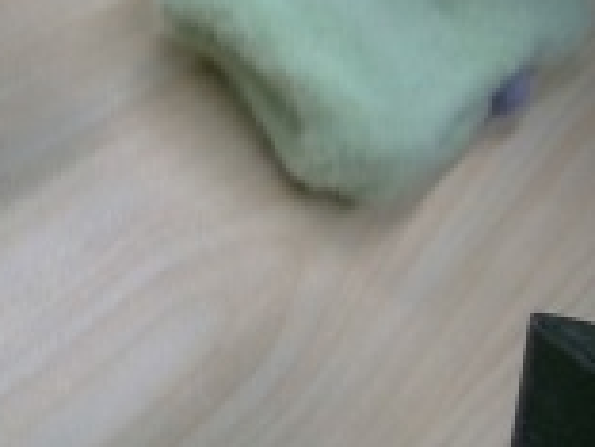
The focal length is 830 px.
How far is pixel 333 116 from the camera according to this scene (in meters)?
0.172

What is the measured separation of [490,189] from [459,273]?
0.096 feet

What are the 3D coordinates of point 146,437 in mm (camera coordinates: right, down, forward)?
(-26, 36, 136)

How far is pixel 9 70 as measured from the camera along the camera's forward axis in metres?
0.171

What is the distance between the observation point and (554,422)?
0.089 meters

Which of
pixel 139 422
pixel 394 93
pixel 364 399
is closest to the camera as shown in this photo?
pixel 139 422

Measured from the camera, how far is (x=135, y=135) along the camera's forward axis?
0.573 feet

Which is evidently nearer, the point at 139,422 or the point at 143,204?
the point at 139,422

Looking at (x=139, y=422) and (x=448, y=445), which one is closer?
(x=139, y=422)

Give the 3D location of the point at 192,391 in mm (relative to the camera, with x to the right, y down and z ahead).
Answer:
(-19, 30, 145)

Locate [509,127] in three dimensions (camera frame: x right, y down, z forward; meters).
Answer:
(0.052, -0.023, 0.225)

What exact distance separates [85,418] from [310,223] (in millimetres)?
67

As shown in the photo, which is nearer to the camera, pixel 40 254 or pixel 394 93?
pixel 40 254

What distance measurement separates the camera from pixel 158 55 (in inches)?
7.55

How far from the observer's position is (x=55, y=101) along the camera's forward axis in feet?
0.563

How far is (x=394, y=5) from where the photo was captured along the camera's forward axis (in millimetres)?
200

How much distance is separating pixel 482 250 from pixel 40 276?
10.0 cm

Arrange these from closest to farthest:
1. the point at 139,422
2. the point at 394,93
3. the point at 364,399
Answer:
1. the point at 139,422
2. the point at 364,399
3. the point at 394,93

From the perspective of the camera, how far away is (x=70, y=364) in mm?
138

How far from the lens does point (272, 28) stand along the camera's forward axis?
174 millimetres

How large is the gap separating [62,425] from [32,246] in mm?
36

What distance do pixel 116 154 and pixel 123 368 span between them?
49 mm
